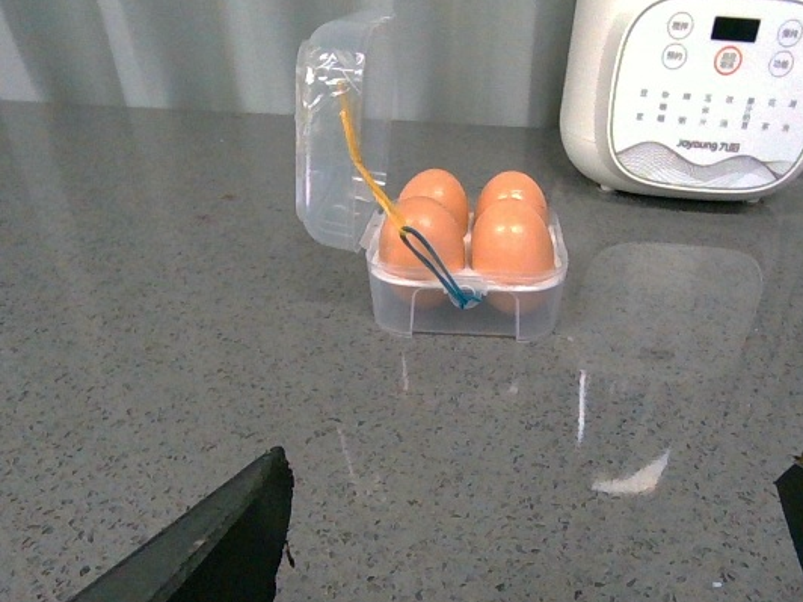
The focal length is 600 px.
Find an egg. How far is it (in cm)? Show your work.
Position in the image: (438, 184)
Edge pixels: (412, 180), (469, 209)
Size in pixels = sqrt((469 - 412)^2 + (209 - 180)^2) = 64 px
Real size: about 3.4 cm
Distance from the camera = focal length * real size / size in pixels = 600 * 3.4 / 64 = 31.9 cm
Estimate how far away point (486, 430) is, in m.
0.25
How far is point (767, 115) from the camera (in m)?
0.43
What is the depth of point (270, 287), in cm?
33.8
